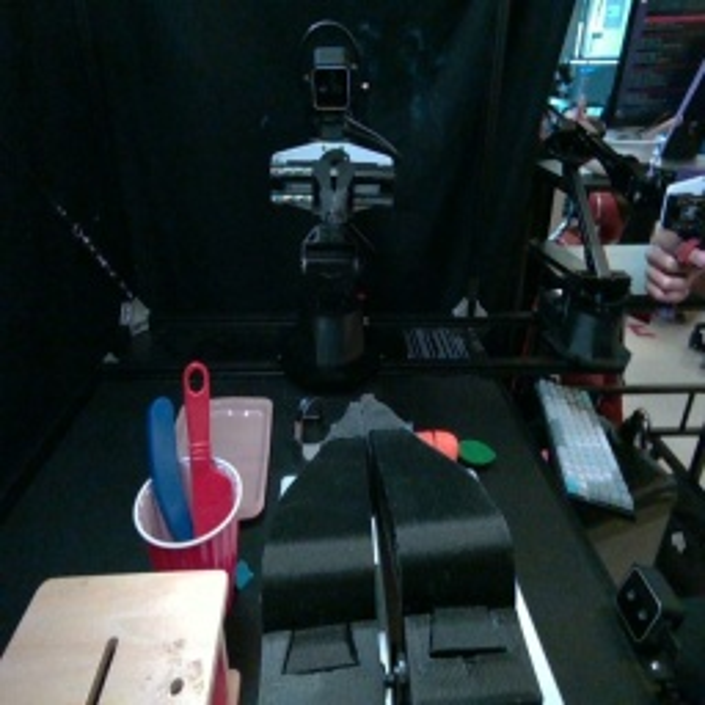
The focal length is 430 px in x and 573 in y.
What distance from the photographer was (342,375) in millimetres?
747

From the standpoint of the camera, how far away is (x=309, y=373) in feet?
2.476

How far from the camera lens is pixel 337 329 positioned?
739 millimetres

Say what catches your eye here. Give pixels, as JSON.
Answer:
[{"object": "red knife", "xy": [196, 414]}, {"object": "blue knife", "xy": [163, 455]}]

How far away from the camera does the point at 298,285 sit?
1032mm
